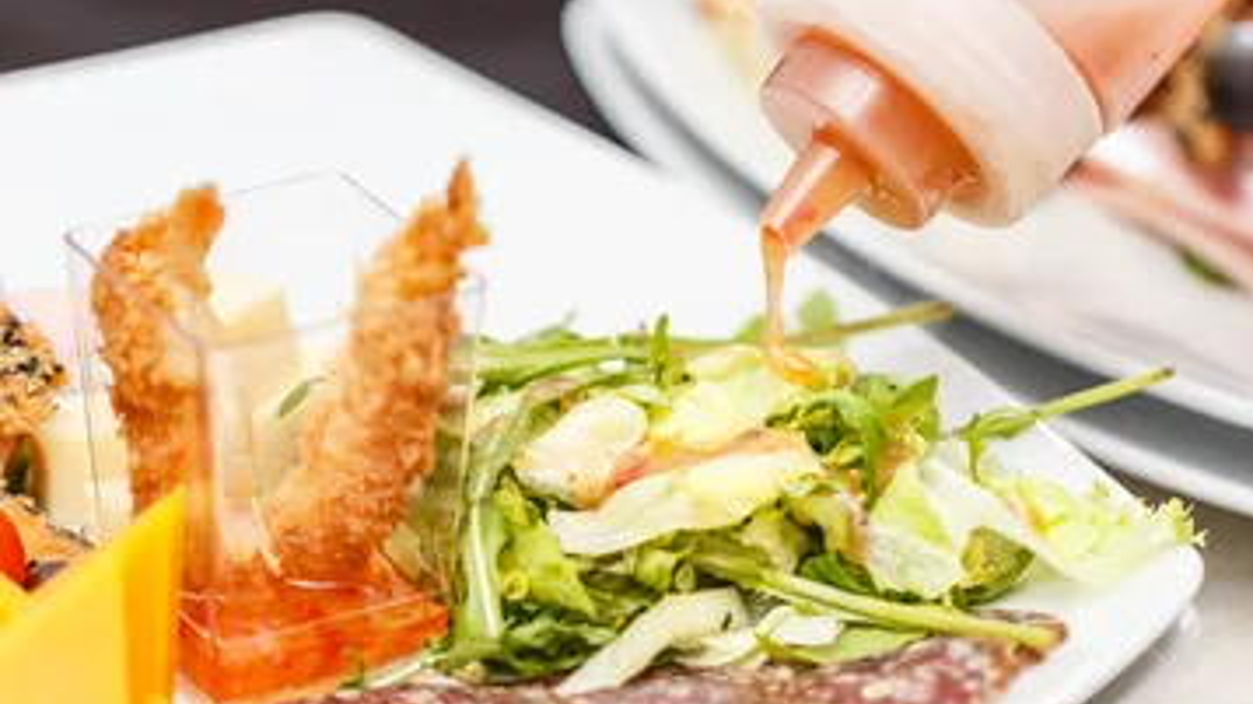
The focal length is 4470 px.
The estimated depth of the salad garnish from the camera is 26.0 inches.
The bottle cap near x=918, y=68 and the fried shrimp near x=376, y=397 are 3.7 inches apart.
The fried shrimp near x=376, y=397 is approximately 0.7 inches in width.
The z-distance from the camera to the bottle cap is 24.3 inches.
